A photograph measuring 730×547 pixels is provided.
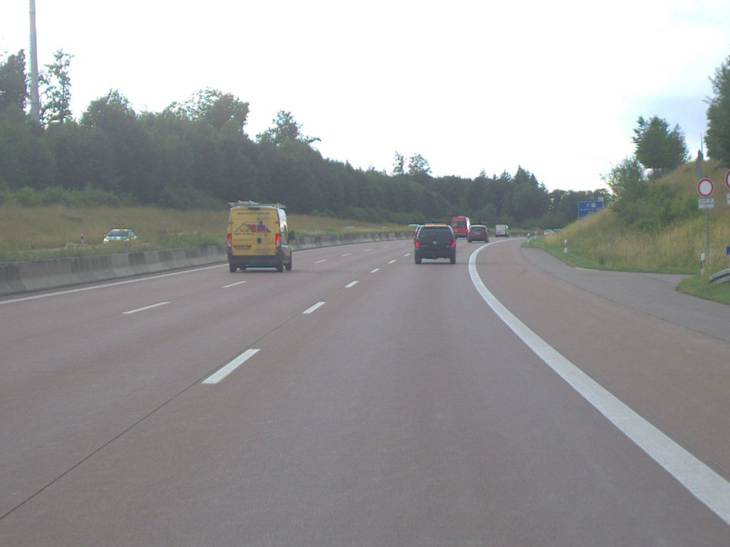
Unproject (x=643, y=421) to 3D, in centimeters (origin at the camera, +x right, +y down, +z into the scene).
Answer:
(233, 123, 1592)

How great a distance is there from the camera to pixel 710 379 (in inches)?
801

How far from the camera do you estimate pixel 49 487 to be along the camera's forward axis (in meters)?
11.7

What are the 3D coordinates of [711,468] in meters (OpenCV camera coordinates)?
(2.31, 1.29, 12.70)

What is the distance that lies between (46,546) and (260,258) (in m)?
60.9

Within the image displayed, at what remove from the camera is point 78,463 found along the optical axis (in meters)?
12.9

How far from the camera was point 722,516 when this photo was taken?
34.7ft

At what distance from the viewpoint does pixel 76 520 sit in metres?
10.4

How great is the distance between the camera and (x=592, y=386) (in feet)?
63.6

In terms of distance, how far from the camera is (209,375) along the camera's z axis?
2091cm

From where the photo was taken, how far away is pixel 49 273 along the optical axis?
5159 cm

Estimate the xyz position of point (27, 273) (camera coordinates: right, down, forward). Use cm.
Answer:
(-862, 1, 4898)

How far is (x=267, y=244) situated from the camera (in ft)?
231
